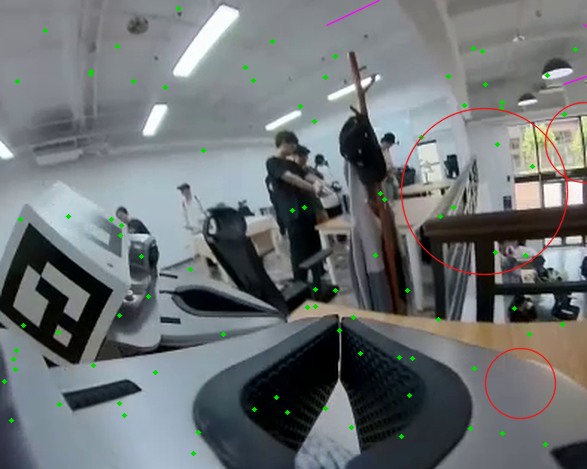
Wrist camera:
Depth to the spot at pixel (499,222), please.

386 mm

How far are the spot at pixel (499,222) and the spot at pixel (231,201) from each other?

5267 mm

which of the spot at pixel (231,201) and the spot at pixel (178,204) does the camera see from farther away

the spot at pixel (231,201)

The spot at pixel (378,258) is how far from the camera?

1021 mm

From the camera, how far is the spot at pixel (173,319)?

156 mm

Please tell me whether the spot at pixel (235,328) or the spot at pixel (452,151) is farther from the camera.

the spot at pixel (452,151)

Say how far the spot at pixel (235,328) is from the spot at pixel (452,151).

4880 mm

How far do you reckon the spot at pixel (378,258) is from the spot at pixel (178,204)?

4558 mm

